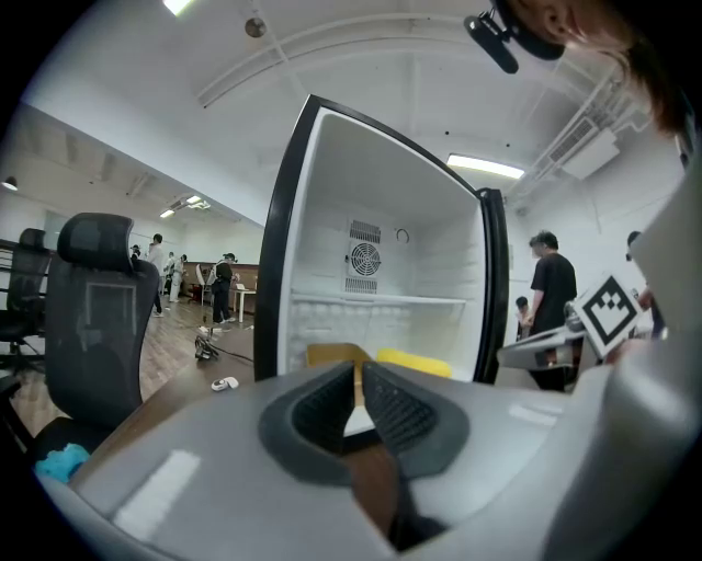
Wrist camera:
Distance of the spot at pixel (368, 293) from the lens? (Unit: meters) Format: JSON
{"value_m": 0.425}
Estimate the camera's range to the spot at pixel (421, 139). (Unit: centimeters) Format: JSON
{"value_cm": 213.7}
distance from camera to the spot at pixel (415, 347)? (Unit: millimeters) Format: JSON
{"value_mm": 449}
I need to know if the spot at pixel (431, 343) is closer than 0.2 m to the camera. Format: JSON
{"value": false}
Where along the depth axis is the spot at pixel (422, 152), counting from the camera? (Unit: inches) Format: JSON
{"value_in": 9.3}
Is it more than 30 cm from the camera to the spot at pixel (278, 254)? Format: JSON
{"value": false}
